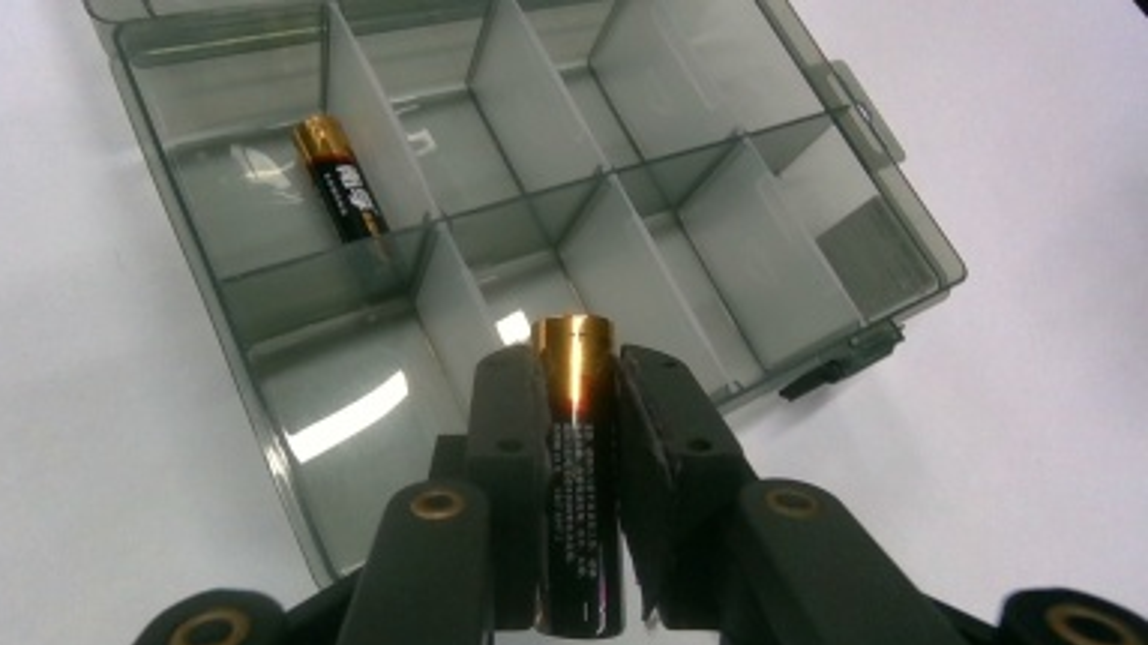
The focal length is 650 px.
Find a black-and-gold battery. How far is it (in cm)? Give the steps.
Pixel: (579, 577)
Endpoints: (576, 316), (580, 637)
Span in pixels = √((580 - 576)² + (637 - 316)²) = 321 px
True span ≈ 4.6 cm
Depth = focal length · true span / span in pixels = 650 · 4.6 / 321 = 9.3 cm
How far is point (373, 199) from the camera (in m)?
0.172
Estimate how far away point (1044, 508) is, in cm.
22.8
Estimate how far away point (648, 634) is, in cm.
17.1
